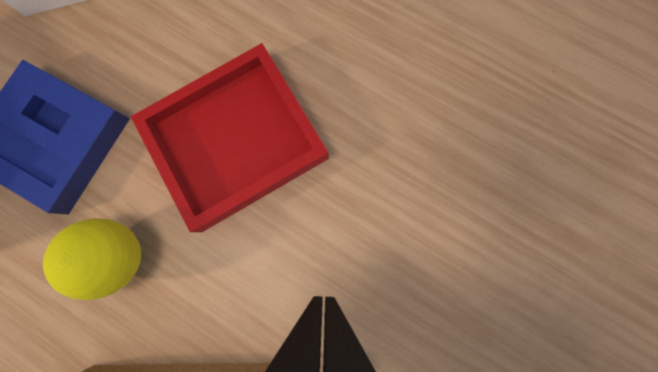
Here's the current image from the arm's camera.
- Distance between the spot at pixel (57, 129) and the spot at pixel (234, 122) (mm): 111
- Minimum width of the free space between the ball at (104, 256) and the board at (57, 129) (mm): 22
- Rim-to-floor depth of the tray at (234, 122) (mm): 10
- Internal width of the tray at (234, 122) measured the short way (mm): 66
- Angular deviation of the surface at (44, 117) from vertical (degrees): 90
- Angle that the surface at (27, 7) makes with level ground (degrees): 90
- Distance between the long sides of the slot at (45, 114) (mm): 14
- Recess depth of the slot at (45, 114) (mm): 9
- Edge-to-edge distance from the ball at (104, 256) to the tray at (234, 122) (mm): 27
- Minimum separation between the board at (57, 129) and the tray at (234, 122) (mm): 12
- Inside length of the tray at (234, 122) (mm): 76
